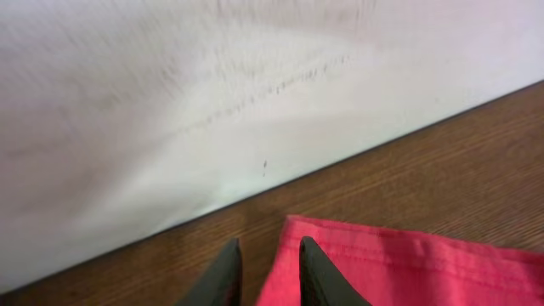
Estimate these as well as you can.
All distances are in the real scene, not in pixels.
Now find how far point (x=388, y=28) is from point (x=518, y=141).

15.2 centimeters

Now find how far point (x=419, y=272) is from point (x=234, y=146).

12.3 centimeters

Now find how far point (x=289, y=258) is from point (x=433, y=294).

7.9 centimeters

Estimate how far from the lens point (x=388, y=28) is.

10.5 centimeters

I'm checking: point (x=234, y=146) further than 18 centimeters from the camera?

no

